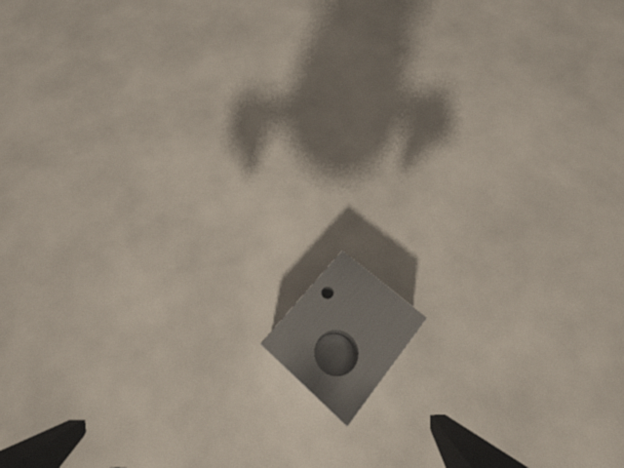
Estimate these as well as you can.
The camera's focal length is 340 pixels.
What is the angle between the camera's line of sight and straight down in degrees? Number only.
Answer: 21
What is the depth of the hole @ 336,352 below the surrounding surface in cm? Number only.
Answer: 2.7
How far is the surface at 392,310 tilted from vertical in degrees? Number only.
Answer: 90
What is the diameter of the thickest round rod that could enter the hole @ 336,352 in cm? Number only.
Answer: 2.4
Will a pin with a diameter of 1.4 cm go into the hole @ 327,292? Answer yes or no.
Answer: No.
